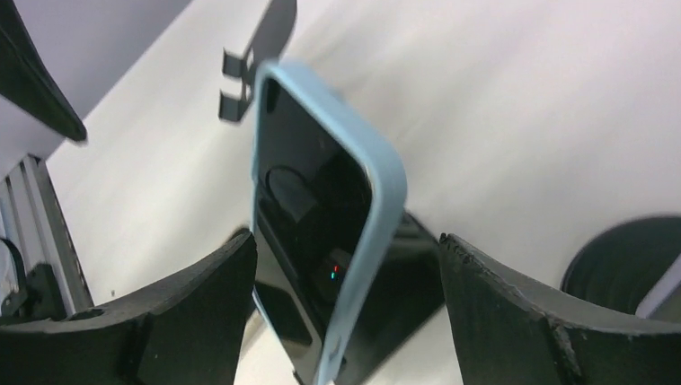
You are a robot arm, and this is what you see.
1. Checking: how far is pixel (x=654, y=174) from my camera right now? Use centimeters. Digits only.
22.3
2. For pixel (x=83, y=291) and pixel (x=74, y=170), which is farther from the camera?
pixel (x=74, y=170)
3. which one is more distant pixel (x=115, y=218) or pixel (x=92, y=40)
pixel (x=92, y=40)
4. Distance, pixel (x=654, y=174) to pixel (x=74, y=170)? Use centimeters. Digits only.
58.9
